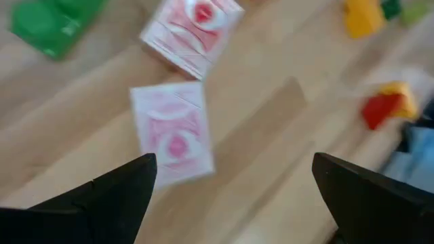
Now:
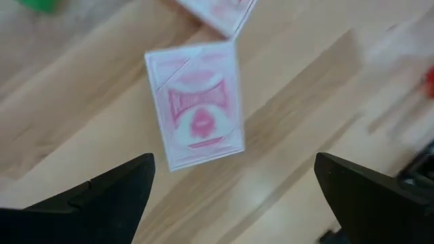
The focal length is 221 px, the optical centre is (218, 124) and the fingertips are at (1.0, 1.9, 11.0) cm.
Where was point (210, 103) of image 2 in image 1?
[183, 129]
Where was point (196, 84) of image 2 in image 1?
[172, 113]
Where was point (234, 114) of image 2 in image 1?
[203, 139]
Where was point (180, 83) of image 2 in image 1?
[158, 111]
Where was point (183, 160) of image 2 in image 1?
[163, 177]
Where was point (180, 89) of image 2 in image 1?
[159, 116]
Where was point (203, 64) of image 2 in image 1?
[178, 98]
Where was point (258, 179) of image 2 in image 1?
[229, 202]
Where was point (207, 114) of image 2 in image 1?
[181, 138]
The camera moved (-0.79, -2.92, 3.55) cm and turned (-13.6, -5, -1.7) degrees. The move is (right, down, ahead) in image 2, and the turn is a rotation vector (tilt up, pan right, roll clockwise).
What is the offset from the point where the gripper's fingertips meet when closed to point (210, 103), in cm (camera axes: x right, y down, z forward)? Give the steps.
Match in image 1: (183, 129)
Lens distortion: small
Corrected for the turn = (183, 129) rotated by (13.6, 5, 1.7) degrees = (203, 75)
Disparity in y = 75 − 103 = -28 px
Pixels from centre = 75 − 124 = -49 px
Depth = (focal length × move down − pixels from centre × move ahead) / disparity = (221 × (-2.92) − (-49) × 3.55) / (-28) = (-645.32 − (-173.95)) / (-28) = -471.37 / (-28) = 16.8 cm
Right of the camera = (x − centre x) × depth / focal length = (210 − 218) × 16.8 / 221 = -0.6 cm
Down from the camera = (y − centre y) × depth / focal length = (103 − 124) × 16.8 / 221 = -1.6 cm
Offset = (right, down, depth) − fingertips = (-0.6, -1.6, 16.8) − (1.0, 1.9, 11.0) = (-1.6, -3.5, 5.8) cm
Is that point where the fingertips would close? no
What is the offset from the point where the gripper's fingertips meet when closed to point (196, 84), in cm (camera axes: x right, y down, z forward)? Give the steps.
Match in image 1: (172, 113)
Lens distortion: small
Corrected for the turn = (172, 113) rotated by (13.6, 5, 1.7) degrees = (192, 58)
Disparity in y = 58 − 84 = -26 px
Pixels from centre = 58 − 124 = -66 px
Depth = (focal length × move down − pixels from centre × move ahead) / disparity = (221 × (-2.92) − (-66) × 3.55) / (-26) = (-645.32 − (-234.3)) / (-26) = -411.02 / (-26) = 15.8 cm
Right of the camera = (x − centre x) × depth / focal length = (196 − 218) × 15.8 / 221 = -1.6 cm
Down from the camera = (y − centre y) × depth / focal length = (84 − 124) × 15.8 / 221 = -2.9 cm
Offset = (right, down, depth) − fingertips = (-1.6, -2.9, 15.8) − (1.0, 1.9, 11.0) = (-2.6, -4.8, 4.8) cm
Is that point where the fingertips would close? no
